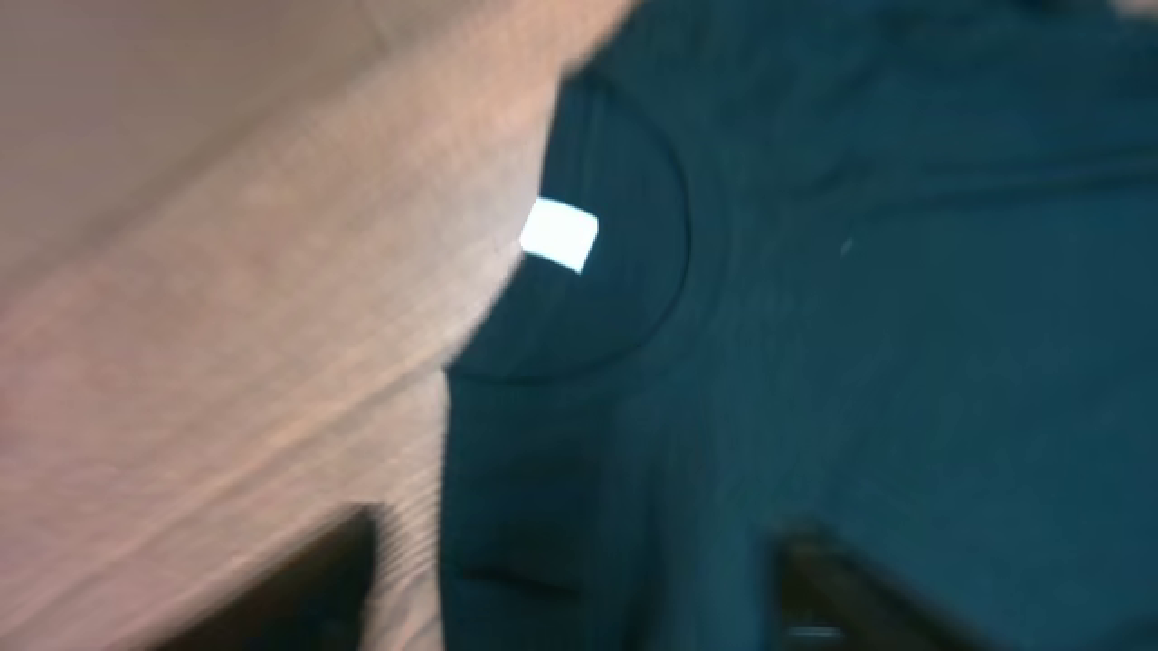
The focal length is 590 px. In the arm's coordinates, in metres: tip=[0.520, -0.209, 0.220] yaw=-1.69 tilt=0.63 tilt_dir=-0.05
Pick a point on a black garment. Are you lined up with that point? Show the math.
Black garment: pixel (842, 346)
Going straight down, the gripper lands at: (602, 463)
Offset right in the image ~ 0.128 m
Offset up in the image ~ 0.063 m
Image right, in the arm's axes = (cos(yaw), sin(yaw)) = (cos(-1.69), sin(-1.69)) = (-0.119, -0.993)
Image up, in the arm's axes = (-sin(yaw), cos(yaw)) = (0.993, -0.119)
Move = offset right * image right + offset up * image up = 0.128 * (-0.119, -0.993) + 0.063 * (0.993, -0.119) = (0.047, -0.135) m
Goal = tip + move = (0.520, -0.209) + (0.047, -0.135) = (0.567, -0.344) m
Distance to move = sqrt(0.047**2 + (-0.135)**2) = 0.143 m
Lined up (within 0.02 m)? 0.143 >= 0.02, so no
